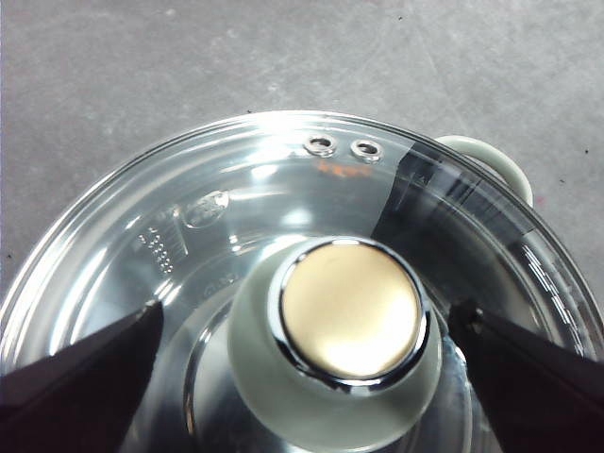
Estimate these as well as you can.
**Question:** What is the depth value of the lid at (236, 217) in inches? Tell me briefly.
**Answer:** Roughly 9.0in.

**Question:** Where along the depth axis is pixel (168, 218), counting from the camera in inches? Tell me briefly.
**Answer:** It's about 8.3in away.

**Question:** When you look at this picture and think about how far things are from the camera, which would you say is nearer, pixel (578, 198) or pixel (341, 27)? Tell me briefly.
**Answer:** Pretty sure it's pixel (578, 198).

